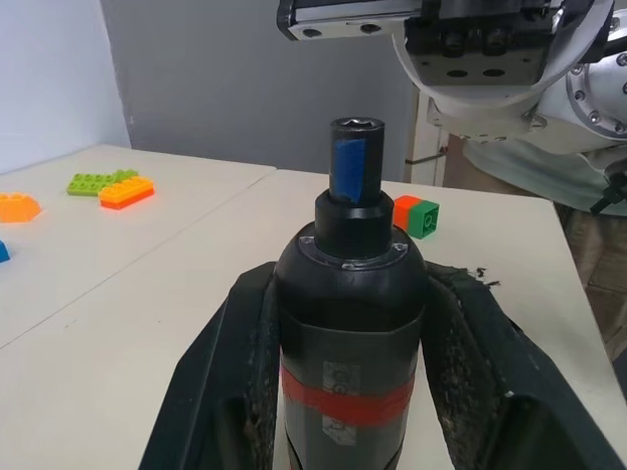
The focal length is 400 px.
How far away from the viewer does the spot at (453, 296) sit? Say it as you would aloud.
eight centimetres
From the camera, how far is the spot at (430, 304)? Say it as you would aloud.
eight centimetres
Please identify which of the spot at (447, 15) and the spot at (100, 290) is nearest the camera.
the spot at (447, 15)
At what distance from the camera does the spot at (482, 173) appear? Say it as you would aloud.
eighty-five centimetres
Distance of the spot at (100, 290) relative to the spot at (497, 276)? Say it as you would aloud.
thirty-six centimetres
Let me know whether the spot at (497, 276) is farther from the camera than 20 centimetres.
yes
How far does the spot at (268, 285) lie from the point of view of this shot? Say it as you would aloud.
eight centimetres
